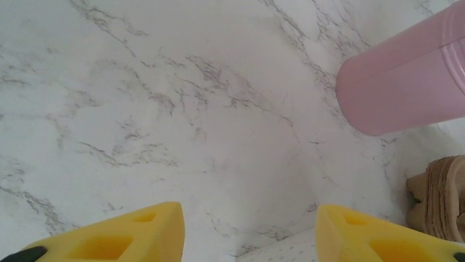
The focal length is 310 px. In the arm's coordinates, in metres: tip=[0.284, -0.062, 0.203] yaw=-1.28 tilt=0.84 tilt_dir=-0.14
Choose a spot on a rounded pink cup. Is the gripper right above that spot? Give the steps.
Rounded pink cup: pixel (420, 78)
Spot straight below the gripper: (157, 204)
Gap right in the picture ≈ 0.205 m
Gap up in the picture ≈ 0.112 m
Picture right, in the arm's axes = (cos(yaw), sin(yaw)) = (cos(-1.28), sin(-1.28)) = (0.287, -0.958)
Picture up, in the arm's axes = (-sin(yaw), cos(yaw)) = (0.958, 0.287)
Move = gap right × picture right + gap up × picture up = 0.205 × (0.287, -0.958) + 0.112 × (0.958, 0.287) = (0.166, -0.164) m
New position = tip + move = (0.284, -0.062) + (0.166, -0.164) = (0.450, -0.226) m
Distance to move = √(0.166² + (-0.164)²) = 0.233 m
Lined up (within 0.02 m)? 0.233 ≥ 0.02, so no
